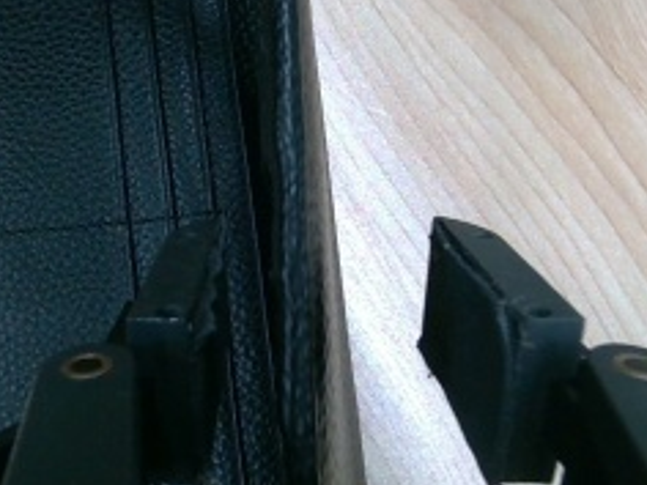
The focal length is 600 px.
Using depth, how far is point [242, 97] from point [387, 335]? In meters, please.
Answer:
0.072m
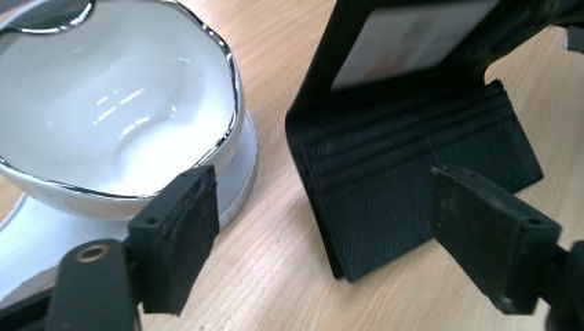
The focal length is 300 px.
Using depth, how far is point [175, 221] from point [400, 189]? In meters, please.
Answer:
0.161m
